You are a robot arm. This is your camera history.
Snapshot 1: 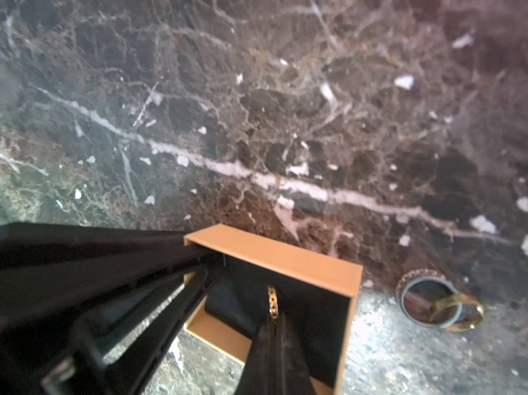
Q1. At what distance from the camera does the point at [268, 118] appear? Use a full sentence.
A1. From the viewpoint of this photo, the point at [268, 118] is 10.7 cm away.

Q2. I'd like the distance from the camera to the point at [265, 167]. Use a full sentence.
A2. The estimated depth of the point at [265, 167] from the camera is 11.2 cm.

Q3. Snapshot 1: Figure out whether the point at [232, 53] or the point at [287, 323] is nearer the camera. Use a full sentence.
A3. Depth-wise, of the point at [287, 323] and the point at [232, 53], the nearer is the point at [287, 323].

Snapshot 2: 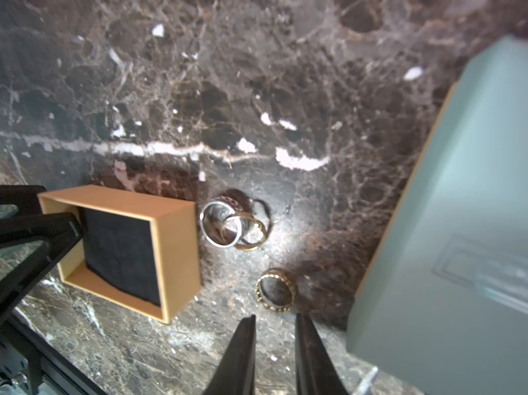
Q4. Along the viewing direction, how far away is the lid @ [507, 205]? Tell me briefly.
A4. The camera depth at the lid @ [507, 205] is 4.2 cm.

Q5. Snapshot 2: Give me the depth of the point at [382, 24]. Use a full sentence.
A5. In camera coordinates, the point at [382, 24] has a depth of 6.8 cm.

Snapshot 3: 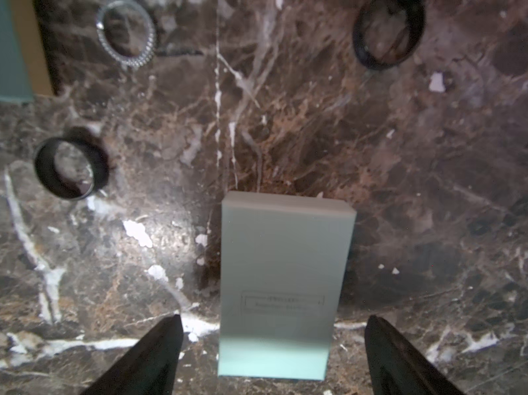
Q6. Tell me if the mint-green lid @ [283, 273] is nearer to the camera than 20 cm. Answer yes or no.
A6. yes

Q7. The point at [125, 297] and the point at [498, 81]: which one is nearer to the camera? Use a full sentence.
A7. Of the point at [125, 297] and the point at [498, 81], the camera is closer to the point at [498, 81].

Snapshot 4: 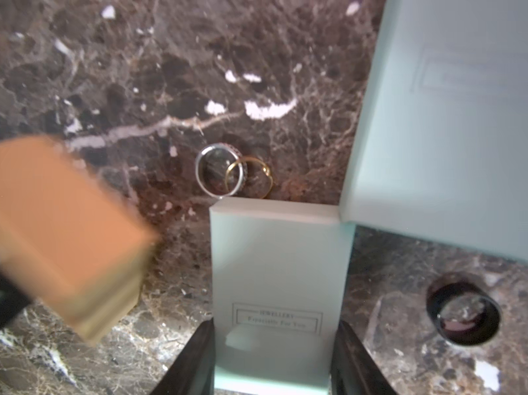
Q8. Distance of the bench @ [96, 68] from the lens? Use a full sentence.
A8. The photo places the bench @ [96, 68] at a depth of 10.6 cm.

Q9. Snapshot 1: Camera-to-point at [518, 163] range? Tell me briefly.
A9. The camera depth at the point at [518, 163] is 7.6 cm.

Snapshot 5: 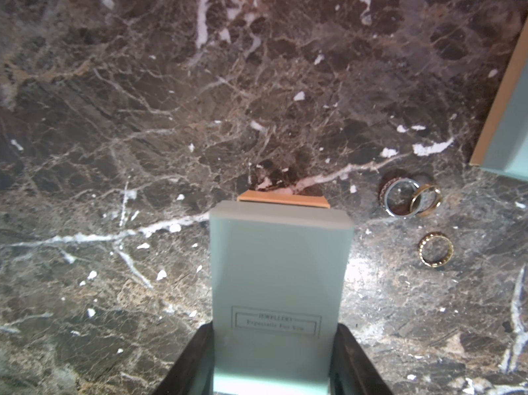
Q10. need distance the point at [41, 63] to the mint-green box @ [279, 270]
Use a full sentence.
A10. From the point at [41, 63] to the mint-green box @ [279, 270] it is 18.7 cm.

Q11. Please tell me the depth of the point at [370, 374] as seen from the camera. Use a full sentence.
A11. The point at [370, 374] appears at a camera distance of 6.5 cm.

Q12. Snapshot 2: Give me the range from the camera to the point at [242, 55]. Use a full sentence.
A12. The estimated depth of the point at [242, 55] from the camera is 8.7 cm.

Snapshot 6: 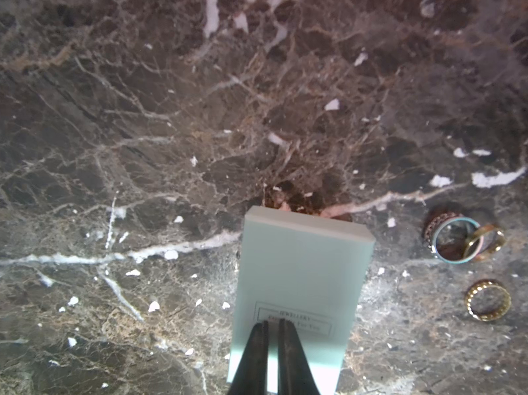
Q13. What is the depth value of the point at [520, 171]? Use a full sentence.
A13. Looking through the camera, the point at [520, 171] is about 9.5 cm away.

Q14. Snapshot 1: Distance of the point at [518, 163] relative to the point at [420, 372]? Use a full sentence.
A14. Measured in 3D, the distance from the point at [420, 372] to the point at [518, 163] is 9.2 cm.

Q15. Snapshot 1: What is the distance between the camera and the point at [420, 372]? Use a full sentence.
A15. The point at [420, 372] lies at roughly 9.9 cm from the camera.

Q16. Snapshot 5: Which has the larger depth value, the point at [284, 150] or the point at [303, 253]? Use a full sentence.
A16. Measured from the camera, the farther of the point at [284, 150] and the point at [303, 253] is the point at [284, 150].

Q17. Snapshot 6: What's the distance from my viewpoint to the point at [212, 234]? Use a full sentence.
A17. The point at [212, 234] appears at a camera distance of 12.2 cm.

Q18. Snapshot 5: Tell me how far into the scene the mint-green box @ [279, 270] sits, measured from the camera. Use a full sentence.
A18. Seen from the camera, the mint-green box @ [279, 270] lies at a depth of 8.1 cm.

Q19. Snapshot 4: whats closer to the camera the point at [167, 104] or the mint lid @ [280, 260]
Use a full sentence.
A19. Of the point at [167, 104] and the mint lid @ [280, 260], the one in front from the camera's view is the mint lid @ [280, 260].

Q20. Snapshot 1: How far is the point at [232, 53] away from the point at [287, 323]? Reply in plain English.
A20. Straight-line distance, the point at [232, 53] to the point at [287, 323]: 11.7 cm.

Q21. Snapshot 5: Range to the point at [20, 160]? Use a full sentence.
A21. The point at [20, 160] appears at a camera distance of 15.9 cm.

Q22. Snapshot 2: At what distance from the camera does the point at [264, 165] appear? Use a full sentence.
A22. The z-distance from the camera to the point at [264, 165] is 9.3 cm.

